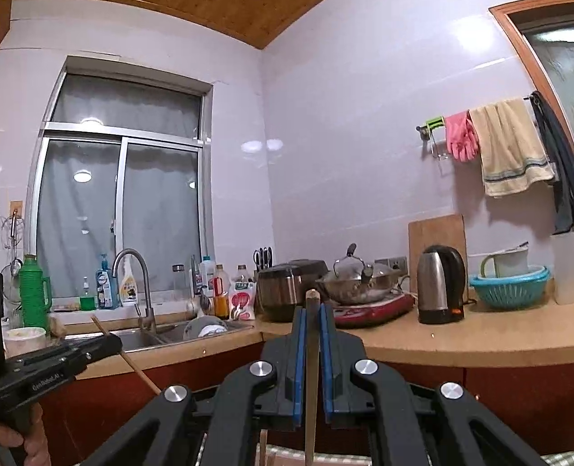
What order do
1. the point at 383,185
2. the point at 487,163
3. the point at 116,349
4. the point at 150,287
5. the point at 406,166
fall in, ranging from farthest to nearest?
1. the point at 150,287
2. the point at 383,185
3. the point at 406,166
4. the point at 487,163
5. the point at 116,349

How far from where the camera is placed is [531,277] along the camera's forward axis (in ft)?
1.731

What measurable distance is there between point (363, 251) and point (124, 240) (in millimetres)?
1306

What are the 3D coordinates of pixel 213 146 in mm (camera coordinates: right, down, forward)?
(-476, -550, 1659)

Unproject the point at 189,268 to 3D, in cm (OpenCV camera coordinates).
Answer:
(-54.4, 19.2, 146.6)

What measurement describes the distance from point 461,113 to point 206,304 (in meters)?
1.426

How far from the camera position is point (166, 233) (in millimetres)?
1570

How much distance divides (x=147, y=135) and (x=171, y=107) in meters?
0.406

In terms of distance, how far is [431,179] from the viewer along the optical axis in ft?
3.454

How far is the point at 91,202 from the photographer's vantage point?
1.259 meters

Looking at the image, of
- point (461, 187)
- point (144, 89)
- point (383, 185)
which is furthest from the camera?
point (144, 89)

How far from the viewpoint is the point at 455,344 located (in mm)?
496

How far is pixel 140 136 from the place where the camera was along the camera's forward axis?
1420 mm

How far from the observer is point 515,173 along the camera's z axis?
71.5 centimetres

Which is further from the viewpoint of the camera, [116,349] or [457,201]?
[457,201]

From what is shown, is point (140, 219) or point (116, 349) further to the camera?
point (140, 219)

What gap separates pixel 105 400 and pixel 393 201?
1.362m

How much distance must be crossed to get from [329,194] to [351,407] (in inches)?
57.80

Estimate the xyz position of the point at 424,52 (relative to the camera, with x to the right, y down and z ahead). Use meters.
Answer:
(0.655, -0.918, 1.028)

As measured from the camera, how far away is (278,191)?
1.828m

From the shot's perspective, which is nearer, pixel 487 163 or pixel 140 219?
pixel 487 163

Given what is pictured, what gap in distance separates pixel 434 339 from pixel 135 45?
2232mm

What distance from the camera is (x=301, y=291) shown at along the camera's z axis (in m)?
1.092
